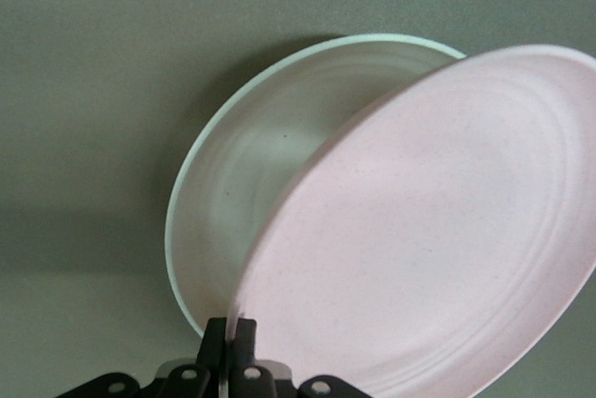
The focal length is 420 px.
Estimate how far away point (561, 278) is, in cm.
19.2
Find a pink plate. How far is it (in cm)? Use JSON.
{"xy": [434, 232], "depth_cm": 17.6}
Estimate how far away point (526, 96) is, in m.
0.144
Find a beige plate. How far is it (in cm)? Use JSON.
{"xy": [253, 177], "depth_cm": 21.4}
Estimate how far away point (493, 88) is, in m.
0.140
